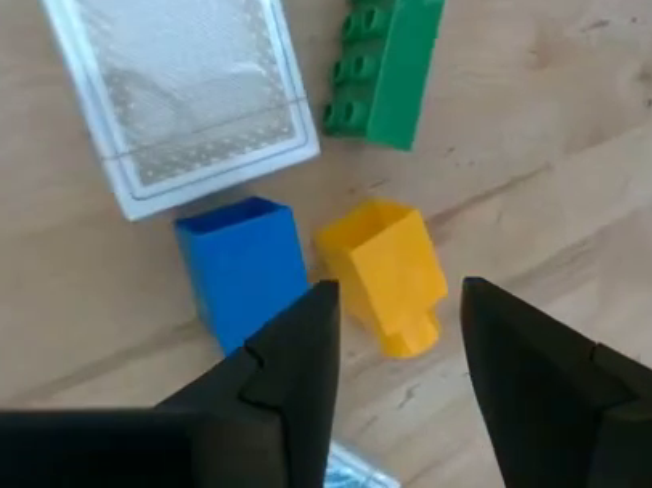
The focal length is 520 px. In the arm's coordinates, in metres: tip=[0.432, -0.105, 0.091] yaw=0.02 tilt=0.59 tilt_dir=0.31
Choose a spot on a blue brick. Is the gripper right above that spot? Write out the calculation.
Blue brick: pixel (243, 267)
Going straight down, the gripper lands at: (277, 236)
Gap right in the image ≈ -0.011 m
Gap up in the image ≈ -0.009 m
Image right, in the arm's axes = (cos(yaw), sin(yaw)) = (cos(0.02), sin(0.02)) = (1.000, 0.020)
Image up, in the arm's axes = (-sin(yaw), cos(yaw)) = (-0.020, 1.000)
Move = gap right × image right + gap up × image up = -0.011 × (1.000, 0.020) + (-0.009) × (-0.020, 1.000) = (-0.011, -0.009) m
Goal = tip + move = (0.432, -0.105) + (-0.011, -0.009) = (0.421, -0.114) m
Distance to move = √((-0.011)² + (-0.009)²) = 0.014 m
Lined up (within 0.02 m)? 0.014 < 0.02, so yes
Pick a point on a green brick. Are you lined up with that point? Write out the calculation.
Green brick: pixel (384, 50)
Going straight down, the gripper lands at: (277, 236)
Gap right in the image ≈ 0.040 m
Gap up in the image ≈ 0.056 m
Image right, in the arm's axes = (cos(yaw), sin(yaw)) = (cos(0.02), sin(0.02)) = (1.000, 0.020)
Image up, in the arm's axes = (-sin(yaw), cos(yaw)) = (-0.020, 1.000)
Move = gap right × image right + gap up × image up = 0.040 × (1.000, 0.020) + 0.056 × (-0.020, 1.000) = (0.039, 0.057) m
Goal = tip + move = (0.432, -0.105) + (0.039, 0.057) = (0.471, -0.048) m
Distance to move = √(0.039² + 0.057²) = 0.069 m
Lined up (within 0.02 m)? 0.069 ≥ 0.02, so no
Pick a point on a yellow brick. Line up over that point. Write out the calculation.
Yellow brick: pixel (383, 272)
Going straight down, the gripper lands at: (277, 236)
Gap right in the image ≈ 0.038 m
Gap up in the image ≈ -0.018 m
Image right, in the arm's axes = (cos(yaw), sin(yaw)) = (cos(0.02), sin(0.02)) = (1.000, 0.020)
Image up, in the arm's axes = (-sin(yaw), cos(yaw)) = (-0.020, 1.000)
Move = gap right × image right + gap up × image up = 0.038 × (1.000, 0.020) + (-0.018) × (-0.020, 1.000) = (0.038, -0.017) m
Goal = tip + move = (0.432, -0.105) + (0.038, -0.017) = (0.470, -0.122) m
Distance to move = √(0.038² + (-0.017)²) = 0.042 m
Lined up before the move (within 0.02 m)? 0.042 ≥ 0.02, so no
